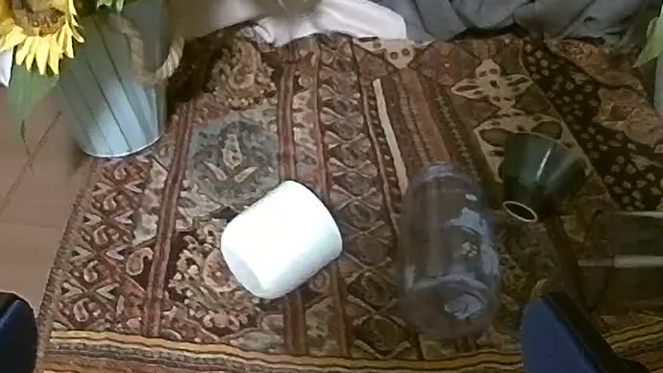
<question>Please report the distance between the lens and the white cup. (in cm) Format: JSON</question>
<answer>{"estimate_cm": 39.1}</answer>
<question>The white cup — how wide is it in reality (cm)? Format: JSON</question>
<answer>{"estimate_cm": 7.9}</answer>
